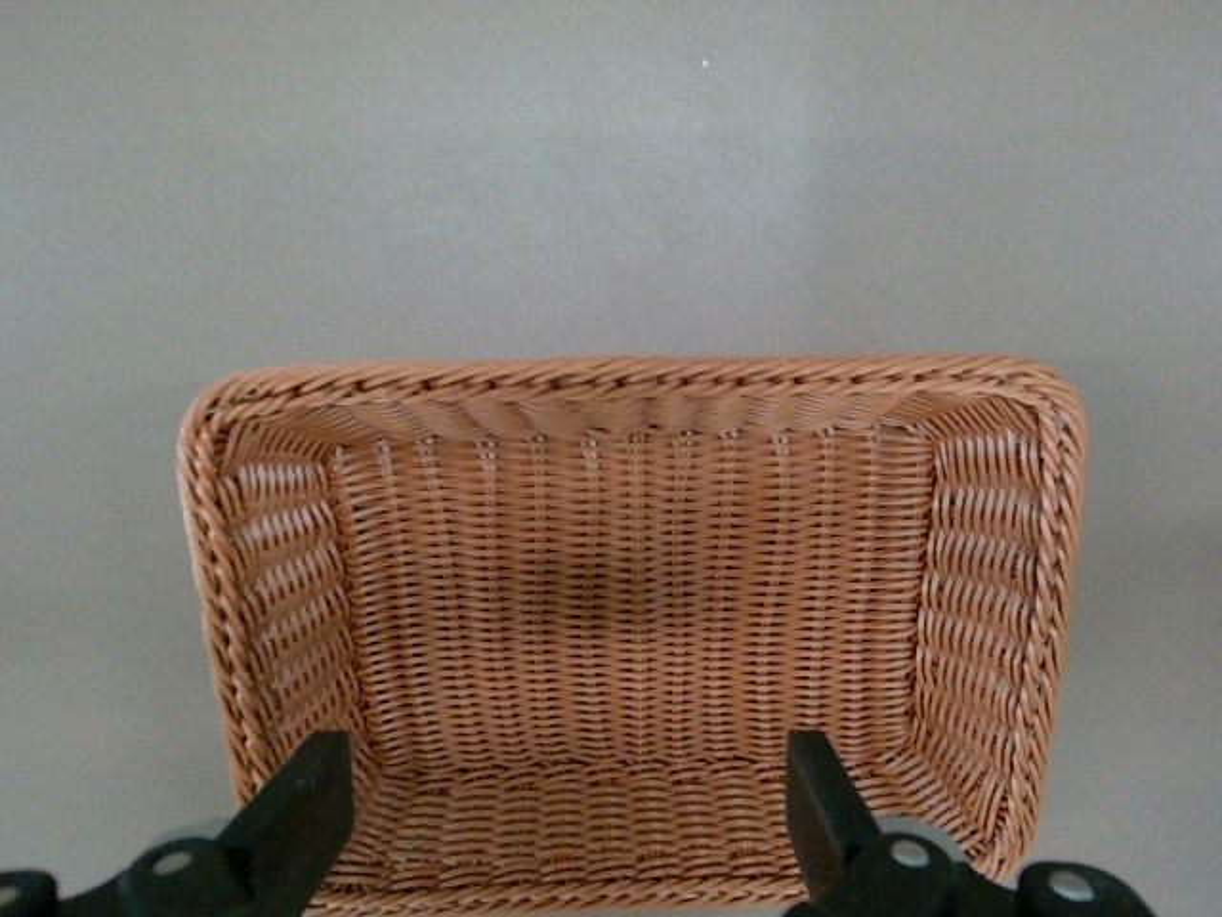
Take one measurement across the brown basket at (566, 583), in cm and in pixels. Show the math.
Actual size ≈ 33.9 cm
Edges: (209, 642), (1065, 626)
Apparent size = √((1065 − 209)² + (642 − 626)²) = 856 px
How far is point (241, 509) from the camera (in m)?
0.286
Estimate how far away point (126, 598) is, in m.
0.348
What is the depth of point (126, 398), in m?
0.325
